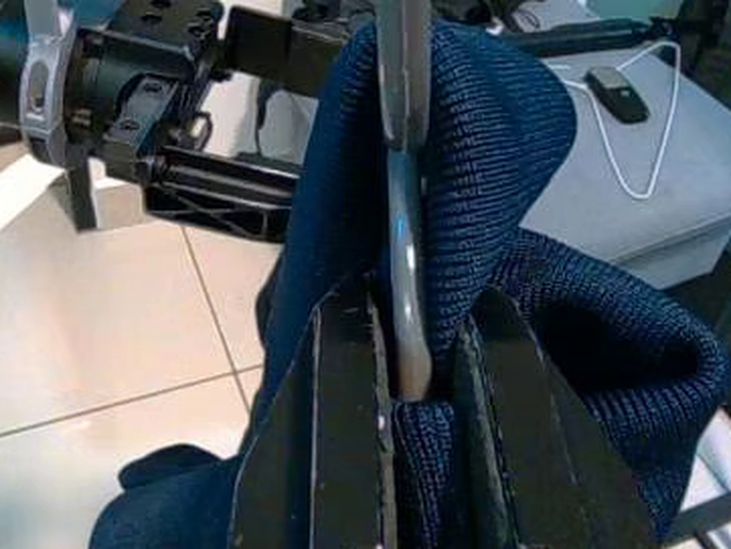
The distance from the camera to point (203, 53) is 0.260 m.
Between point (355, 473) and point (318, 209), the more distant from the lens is point (318, 209).
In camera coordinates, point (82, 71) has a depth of 0.254 m.
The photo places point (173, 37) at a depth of 0.251 m.
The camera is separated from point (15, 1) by 0.261 m.
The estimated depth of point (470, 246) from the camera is 0.089 m.
